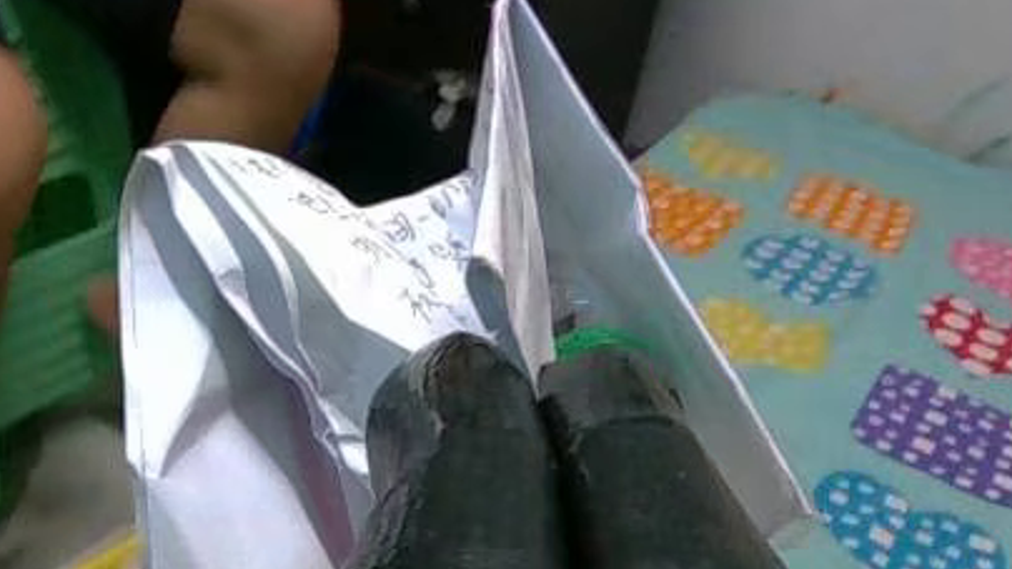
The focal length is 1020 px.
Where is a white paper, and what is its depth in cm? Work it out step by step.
Location: (274, 299)
Edges: (129, 445), (657, 256)
Span in pixels = √((657 − 129)² + (445 − 256)²) = 561 px
Physical span ≈ 6.9 cm
Depth = focal length × physical span ÷ span in pixels = 1020 × 6.9 ÷ 561 = 12.5 cm
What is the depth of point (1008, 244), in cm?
107.6
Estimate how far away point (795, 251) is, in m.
0.982
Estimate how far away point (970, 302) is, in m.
0.960
